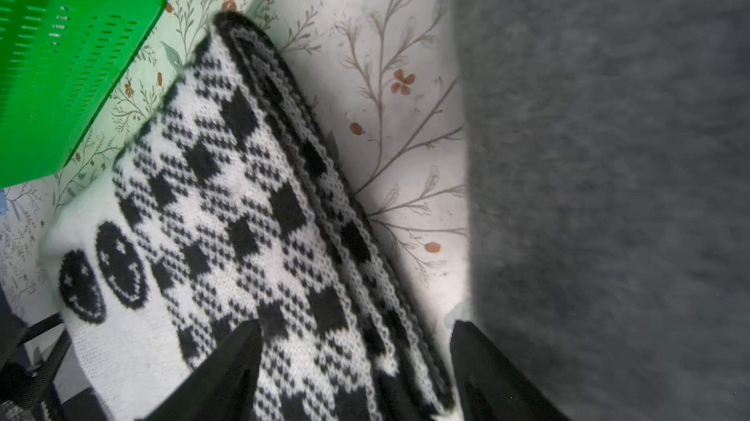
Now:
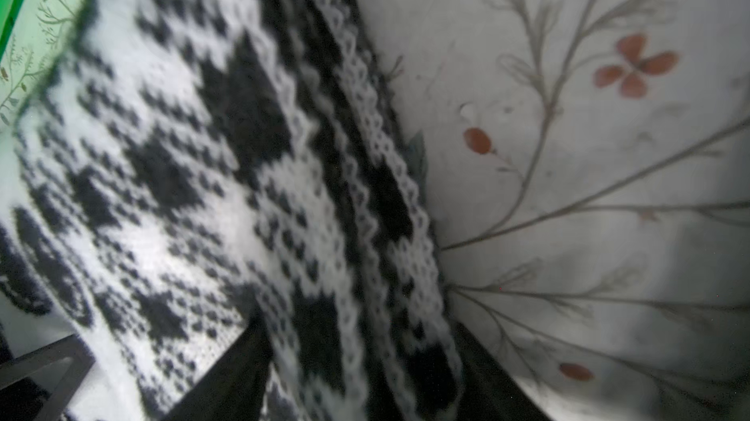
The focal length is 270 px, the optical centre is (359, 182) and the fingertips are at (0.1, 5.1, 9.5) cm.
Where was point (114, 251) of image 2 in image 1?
[172, 219]
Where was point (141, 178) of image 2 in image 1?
[190, 166]
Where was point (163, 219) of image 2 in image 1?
[199, 188]
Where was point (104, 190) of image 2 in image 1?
[170, 180]
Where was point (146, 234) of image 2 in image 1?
[190, 200]
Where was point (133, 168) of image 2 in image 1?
[187, 161]
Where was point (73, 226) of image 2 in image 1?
[147, 213]
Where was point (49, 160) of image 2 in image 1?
[138, 175]
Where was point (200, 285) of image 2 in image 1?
[215, 228]
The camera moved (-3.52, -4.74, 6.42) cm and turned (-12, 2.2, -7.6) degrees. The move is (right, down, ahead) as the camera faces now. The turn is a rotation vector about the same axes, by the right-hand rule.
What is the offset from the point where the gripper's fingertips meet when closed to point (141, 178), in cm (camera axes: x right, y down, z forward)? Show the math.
Match in image 1: (190, 166)
Lens distortion: small
Corrected for the turn = (190, 166) rotated by (12, -2.2, 7.6) degrees = (175, 82)
Shift in y = 82 - 178 = -96 px
Pixels from centre = 82 - 182 = -100 px
Depth = (focal length × move down - pixels from centre × move ahead) / shift = (270 × (-4.74) - (-100) × 6.42) / (-96) = (-1279.8 - (-642)) / (-96) = -637.8 / (-96) = 6.6 cm
Right of the camera = (x - centre x) × depth / focal length = (141 - 359) × 6.6 / 270 = -5.3 cm
Down from the camera = (y - centre y) × depth / focal length = (178 - 182) × 6.6 / 270 = -0.1 cm
From the fingertips = (right, down, depth) - fingertips = (-5.3, -0.1, 6.6) - (0.1, 5.1, 9.5) = (-5.4, -5.2, -2.9) cm
Between the fingers? no
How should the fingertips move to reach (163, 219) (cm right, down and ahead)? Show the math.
Match in image 1: (199, 188)
Lens distortion: small
Corrected for the turn = (199, 188) rotated by (12, -2.2, 7.6) degrees = (185, 107)
Shift in y = 107 - 219 = -112 px
Pixels from centre = 107 - 182 = -75 px
Depth = (focal length × move down - pixels from centre × move ahead) / shift = (270 × (-4.74) - (-75) × 6.42) / (-112) = (-1279.8 - (-481.5)) / (-112) = -798.3 / (-112) = 7.1 cm
Right of the camera = (x - centre x) × depth / focal length = (163 - 359) × 7.1 / 270 = -5.2 cm
Down from the camera = (y - centre y) × depth / focal length = (219 - 182) × 7.1 / 270 = 1.0 cm
From the fingertips = (right, down, depth) - fingertips = (-5.2, 1.0, 7.1) - (0.1, 5.1, 9.5) = (-5.3, -4.1, -2.4) cm
Between the fingers? no
